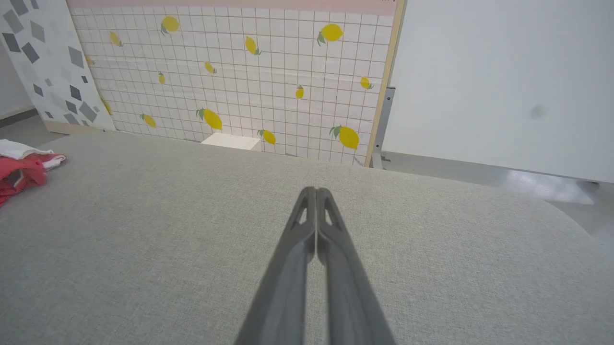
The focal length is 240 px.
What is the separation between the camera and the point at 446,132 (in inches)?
40.82

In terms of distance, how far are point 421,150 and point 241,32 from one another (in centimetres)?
90.2

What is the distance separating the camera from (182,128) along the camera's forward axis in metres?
1.090

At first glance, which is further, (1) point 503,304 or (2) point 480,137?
(2) point 480,137

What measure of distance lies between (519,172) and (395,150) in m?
0.572

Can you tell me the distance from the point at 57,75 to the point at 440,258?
1.687 metres

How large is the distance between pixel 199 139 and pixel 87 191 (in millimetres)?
787

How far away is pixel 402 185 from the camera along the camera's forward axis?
40.6 centimetres

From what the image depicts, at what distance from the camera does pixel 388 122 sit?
42.01 inches

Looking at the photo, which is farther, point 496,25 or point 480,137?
point 480,137

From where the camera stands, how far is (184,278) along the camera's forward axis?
0.237 m

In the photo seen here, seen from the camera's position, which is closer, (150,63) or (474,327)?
(474,327)

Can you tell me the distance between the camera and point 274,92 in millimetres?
909

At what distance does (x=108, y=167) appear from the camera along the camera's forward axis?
1.294ft

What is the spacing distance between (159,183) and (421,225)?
391 millimetres

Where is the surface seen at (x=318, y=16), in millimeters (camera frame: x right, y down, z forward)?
(34, -493, 743)

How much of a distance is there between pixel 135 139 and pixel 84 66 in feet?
2.973

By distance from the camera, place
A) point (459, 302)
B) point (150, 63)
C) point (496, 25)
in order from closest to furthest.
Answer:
point (459, 302)
point (496, 25)
point (150, 63)

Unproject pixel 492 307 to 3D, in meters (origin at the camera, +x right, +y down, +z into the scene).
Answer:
(0.184, 0.137, 0.228)

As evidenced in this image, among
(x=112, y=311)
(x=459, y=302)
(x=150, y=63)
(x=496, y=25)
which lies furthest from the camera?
(x=150, y=63)

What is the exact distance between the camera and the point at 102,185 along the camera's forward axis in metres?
0.349

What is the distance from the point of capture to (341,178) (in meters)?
0.411

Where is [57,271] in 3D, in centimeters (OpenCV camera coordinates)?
(-26.2, 10.6, 23.3)
